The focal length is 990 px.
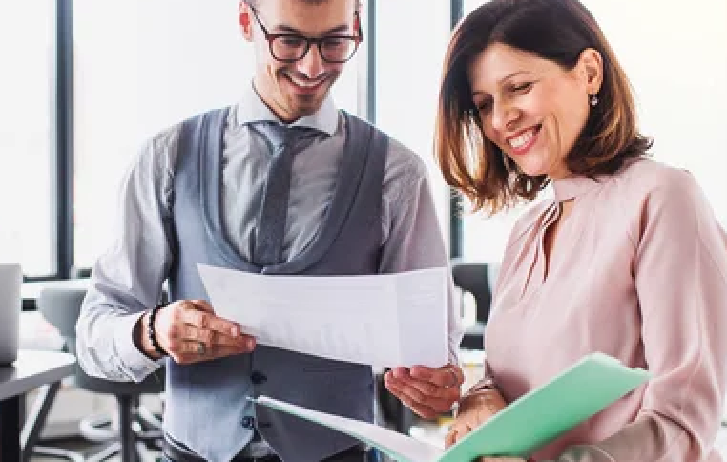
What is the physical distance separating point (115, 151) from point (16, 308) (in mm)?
3316

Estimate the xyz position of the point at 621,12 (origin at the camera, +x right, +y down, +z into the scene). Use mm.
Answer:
(1538, -1306, 5928)

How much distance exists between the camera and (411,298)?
1.16 meters

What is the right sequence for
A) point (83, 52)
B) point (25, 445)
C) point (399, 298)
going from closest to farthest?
point (399, 298) < point (25, 445) < point (83, 52)

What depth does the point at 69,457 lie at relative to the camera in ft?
15.0

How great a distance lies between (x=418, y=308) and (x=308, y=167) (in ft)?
1.34

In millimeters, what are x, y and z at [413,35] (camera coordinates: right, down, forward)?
(300, -1183, 5964)

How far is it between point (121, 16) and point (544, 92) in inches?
180

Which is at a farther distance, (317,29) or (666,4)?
(666,4)

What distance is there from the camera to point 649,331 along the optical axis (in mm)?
1068

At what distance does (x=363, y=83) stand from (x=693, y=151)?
6.57 feet

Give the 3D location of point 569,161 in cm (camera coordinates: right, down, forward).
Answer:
(26, -9, 124)

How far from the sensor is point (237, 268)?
1.43 meters

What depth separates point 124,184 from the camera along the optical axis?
1.53m

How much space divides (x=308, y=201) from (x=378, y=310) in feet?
1.14

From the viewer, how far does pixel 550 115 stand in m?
1.22

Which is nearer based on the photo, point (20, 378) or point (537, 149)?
point (537, 149)

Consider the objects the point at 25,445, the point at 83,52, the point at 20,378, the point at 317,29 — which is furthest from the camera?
the point at 83,52

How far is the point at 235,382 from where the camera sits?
57.0 inches

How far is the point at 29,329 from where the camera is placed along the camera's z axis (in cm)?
493

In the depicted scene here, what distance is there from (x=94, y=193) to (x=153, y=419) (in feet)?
4.98

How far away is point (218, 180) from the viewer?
1.48 m
